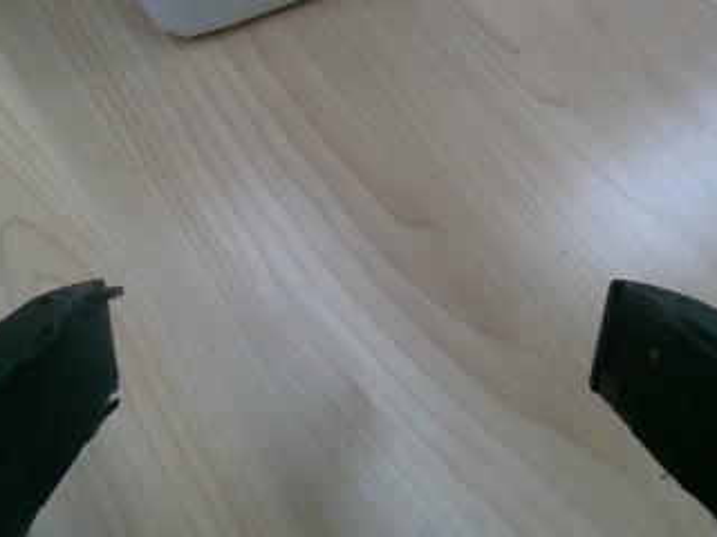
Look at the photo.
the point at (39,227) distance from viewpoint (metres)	0.15
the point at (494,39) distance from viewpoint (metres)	0.23
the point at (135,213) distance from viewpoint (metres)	0.16
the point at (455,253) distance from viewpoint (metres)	0.19
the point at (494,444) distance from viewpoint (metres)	0.17
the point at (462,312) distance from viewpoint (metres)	0.18
